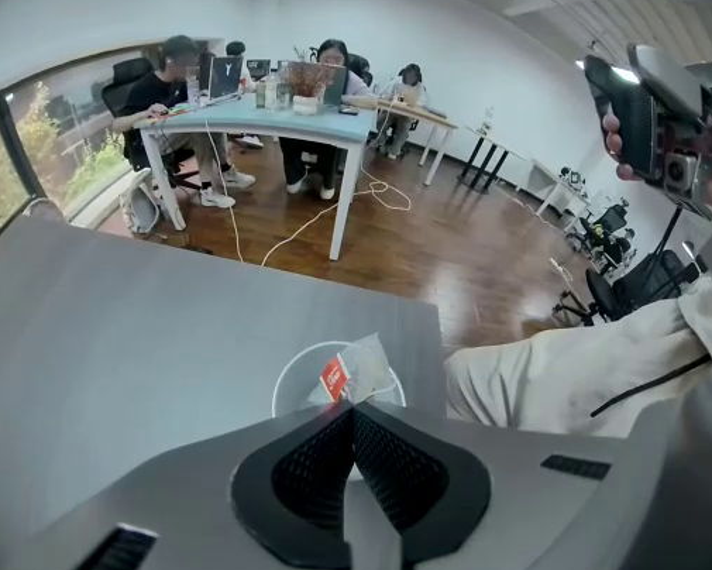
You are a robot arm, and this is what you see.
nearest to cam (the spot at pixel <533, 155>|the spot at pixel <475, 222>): spot at pixel <475, 222>
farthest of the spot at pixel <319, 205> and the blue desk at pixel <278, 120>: spot at pixel <319, 205>
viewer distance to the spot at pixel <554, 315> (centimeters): 146
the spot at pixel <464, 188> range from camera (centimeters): 255
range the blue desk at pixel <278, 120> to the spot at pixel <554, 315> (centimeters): 235
